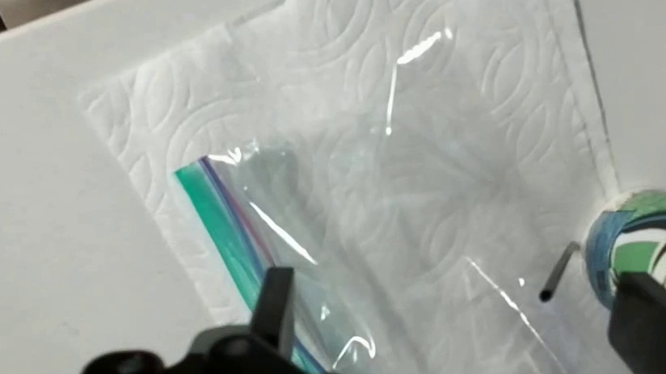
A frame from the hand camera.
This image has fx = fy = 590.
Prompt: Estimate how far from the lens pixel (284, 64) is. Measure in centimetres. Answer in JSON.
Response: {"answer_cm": 23.0}

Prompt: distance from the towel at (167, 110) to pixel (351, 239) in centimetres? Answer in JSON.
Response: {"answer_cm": 9.0}

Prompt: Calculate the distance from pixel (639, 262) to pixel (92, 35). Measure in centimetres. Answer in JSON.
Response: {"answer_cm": 22.1}

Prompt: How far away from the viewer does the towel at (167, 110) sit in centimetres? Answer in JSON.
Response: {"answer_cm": 22.8}

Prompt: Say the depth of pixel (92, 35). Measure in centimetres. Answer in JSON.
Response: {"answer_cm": 22.1}

